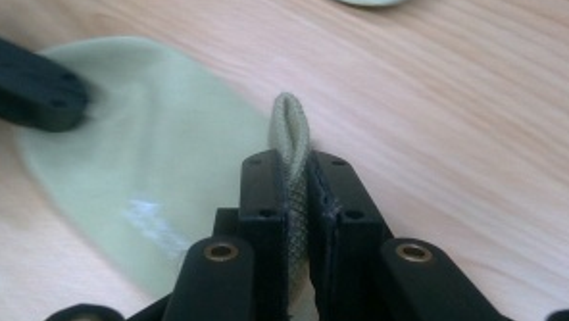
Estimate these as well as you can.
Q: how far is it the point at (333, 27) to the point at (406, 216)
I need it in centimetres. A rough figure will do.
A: 9
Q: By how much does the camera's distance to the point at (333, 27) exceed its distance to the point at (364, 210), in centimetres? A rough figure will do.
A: 10
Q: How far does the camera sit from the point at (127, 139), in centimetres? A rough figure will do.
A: 16
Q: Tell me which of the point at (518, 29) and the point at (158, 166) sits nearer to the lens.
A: point at (158, 166)
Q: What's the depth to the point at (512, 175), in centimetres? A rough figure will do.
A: 15
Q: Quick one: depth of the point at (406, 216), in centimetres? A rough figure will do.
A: 15
